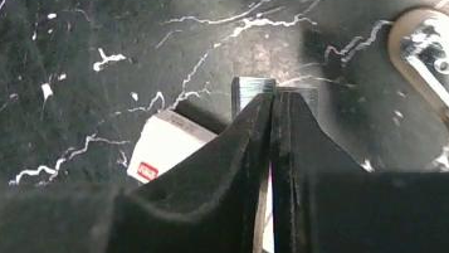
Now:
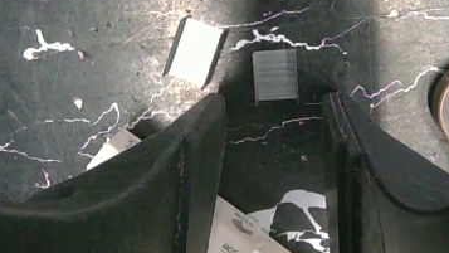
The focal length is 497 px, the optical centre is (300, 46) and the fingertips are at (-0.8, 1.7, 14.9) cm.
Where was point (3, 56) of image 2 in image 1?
[80, 71]
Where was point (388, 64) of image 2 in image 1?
[348, 25]
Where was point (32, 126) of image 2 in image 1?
[107, 119]
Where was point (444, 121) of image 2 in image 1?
[397, 60]
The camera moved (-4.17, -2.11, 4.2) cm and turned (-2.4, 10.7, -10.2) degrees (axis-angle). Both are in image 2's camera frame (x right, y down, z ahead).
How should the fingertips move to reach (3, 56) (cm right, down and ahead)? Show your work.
In image 1: (80, 71)
Lens distortion: small
With the camera's turn undone = (80, 71) rotated by (2.4, -10.7, 10.2) degrees = (-41, -1)
Shift in y = -1 − 56 = -57 px
Pixels from centre = -1 − 46 = -47 px
Depth = (focal length × move down − pixels from centre × move ahead) ÷ shift = (497 × (-2.11) − (-47) × 4.2) ÷ (-57) = (-1048.67 − (-197.4)) ÷ (-57) = -851.27 ÷ (-57) = 14.9 cm
Right of the camera = (x − centre x) × depth ÷ focal length = (3 − 300) × 14.9 ÷ 497 = -8.9 cm
Down from the camera = (y − centre y) × depth ÷ focal length = (56 − 46) × 14.9 ÷ 497 = 0.3 cm
From the fingertips = (right, down, depth) − fingertips = (-8.9, 0.3, 14.9) − (-0.8, 1.7, 14.9) = (-8.1, -1.4, 0.0) cm
Between the fingers? no
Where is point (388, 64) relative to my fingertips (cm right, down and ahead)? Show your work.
In image 1: (348, 25)
Lens distortion: small
With the camera's turn undone = (348, 25) rotated by (2.4, -10.7, 10.2) degrees = (260, 5)
Shift in x = 260 − 388 = -128 px
Pixels from centre = 260 − 300 = -40 px
Depth = (focal length × move right − pixels from centre × move ahead) ÷ shift = (497 × (-4.17) − (-40) × 4.2) ÷ (-128) = (-2072.49 − (-168)) ÷ (-128) = -1904.49 ÷ (-128) = 14.9 cm
Right of the camera = (x − centre x) × depth ÷ focal length = (388 − 300) × 14.9 ÷ 497 = 2.6 cm
Down from the camera = (y − centre y) × depth ÷ focal length = (64 − 46) × 14.9 ÷ 497 = 0.5 cm
From the fingertips = (right, down, depth) − fingertips = (2.6, 0.5, 14.9) − (-0.8, 1.7, 14.9) = (3.4, -1.2, 0.0) cm
Between the fingers? maybe
